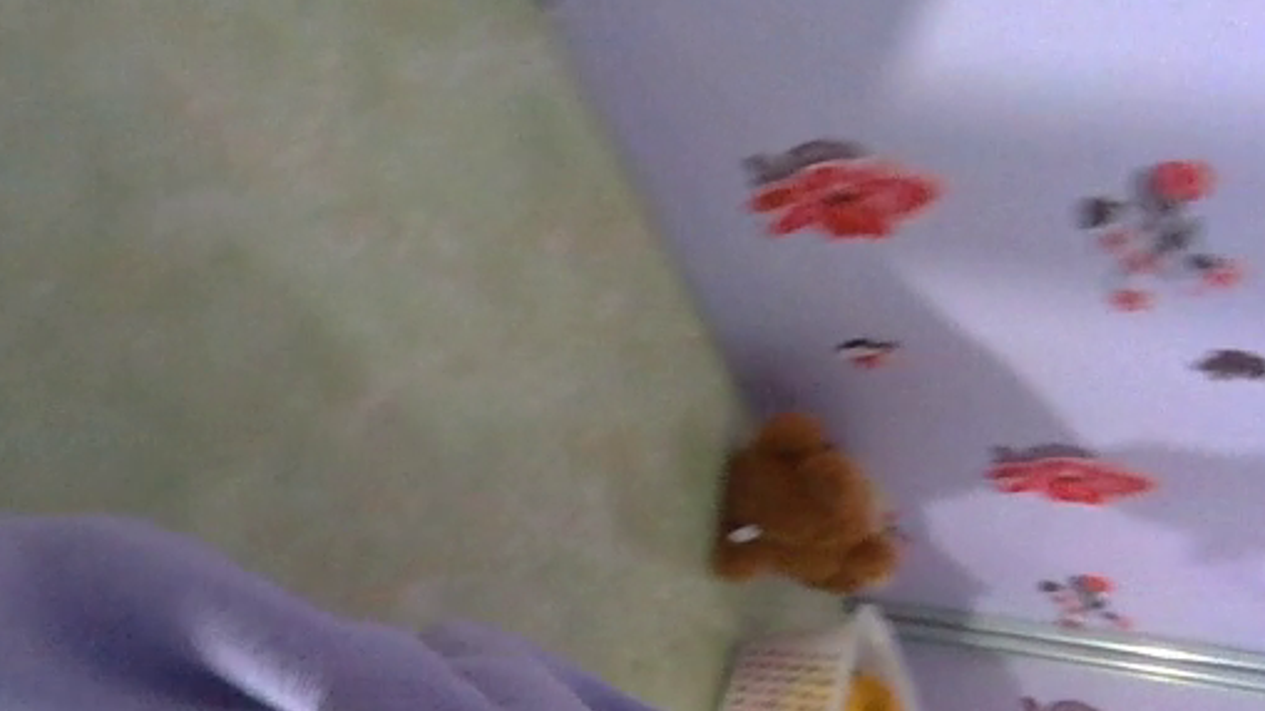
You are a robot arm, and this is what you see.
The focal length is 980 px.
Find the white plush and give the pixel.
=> not in this picture
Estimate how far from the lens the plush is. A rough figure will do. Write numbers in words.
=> seventy-one centimetres
